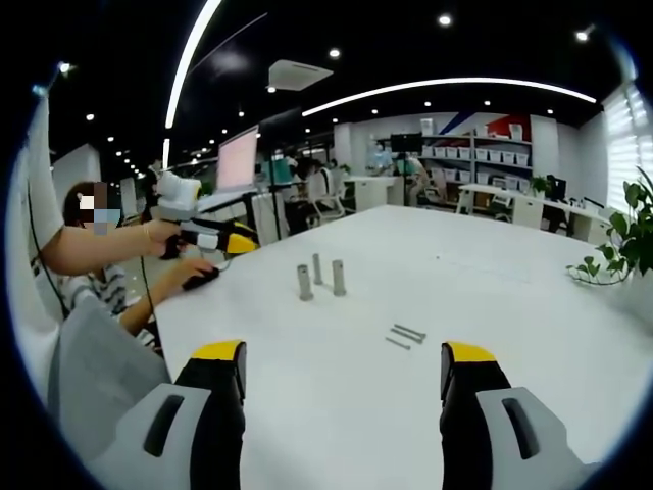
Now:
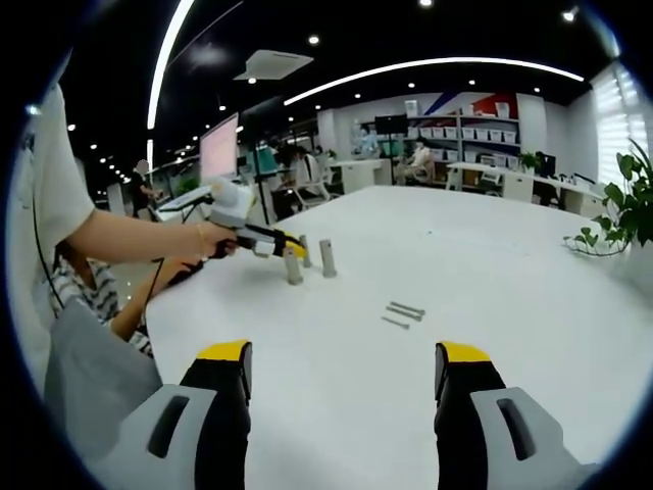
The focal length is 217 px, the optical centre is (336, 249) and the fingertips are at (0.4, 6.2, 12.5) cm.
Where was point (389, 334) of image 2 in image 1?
[391, 355]
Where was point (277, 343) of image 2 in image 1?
[282, 356]
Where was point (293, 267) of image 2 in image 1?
[305, 284]
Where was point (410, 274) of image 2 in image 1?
[415, 298]
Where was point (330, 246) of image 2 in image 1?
[341, 267]
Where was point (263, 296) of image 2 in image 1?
[275, 309]
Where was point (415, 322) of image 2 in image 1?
[417, 344]
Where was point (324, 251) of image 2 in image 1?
[336, 271]
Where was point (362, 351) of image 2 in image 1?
[366, 368]
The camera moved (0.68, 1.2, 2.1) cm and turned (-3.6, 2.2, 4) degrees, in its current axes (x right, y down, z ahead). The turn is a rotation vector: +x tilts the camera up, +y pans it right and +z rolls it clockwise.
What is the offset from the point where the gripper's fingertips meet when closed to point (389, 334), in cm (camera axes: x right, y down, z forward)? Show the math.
Same point in image 1: (391, 355)
Lens distortion: too large to triangulate
Estimated depth ~ 23.9 cm
Right of the camera ~ 6.2 cm
Down from the camera ~ 10.1 cm
Offset = (right, down, depth) - fingertips = (6.2, 10.1, 23.9) - (0.4, 6.2, 12.5) = (5.8, 3.9, 11.4) cm
If I closed now, would that point be between the fingertips? no
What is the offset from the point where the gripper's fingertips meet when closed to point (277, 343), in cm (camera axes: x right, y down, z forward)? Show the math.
Same point in image 1: (282, 356)
Lens distortion: too large to triangulate
Estimated depth ~ 24.4 cm
Right of the camera ~ -7.4 cm
Down from the camera ~ 11.6 cm
Offset = (right, down, depth) - fingertips = (-7.4, 11.6, 24.4) - (0.4, 6.2, 12.5) = (-7.8, 5.4, 11.9) cm
If I closed now, would that point be between the fingertips? no
